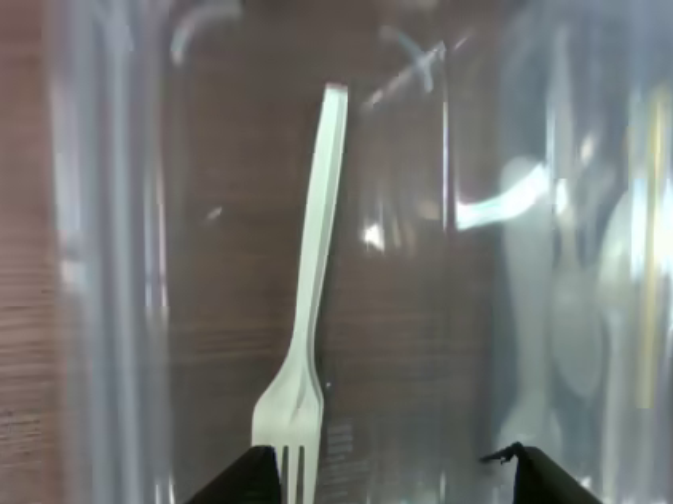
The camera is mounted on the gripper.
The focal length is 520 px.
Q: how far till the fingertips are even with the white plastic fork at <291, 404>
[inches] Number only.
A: 3.7
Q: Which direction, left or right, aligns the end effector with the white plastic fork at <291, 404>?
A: left
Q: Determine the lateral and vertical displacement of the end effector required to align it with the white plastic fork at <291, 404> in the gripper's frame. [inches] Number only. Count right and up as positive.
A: -1.7, -2.3
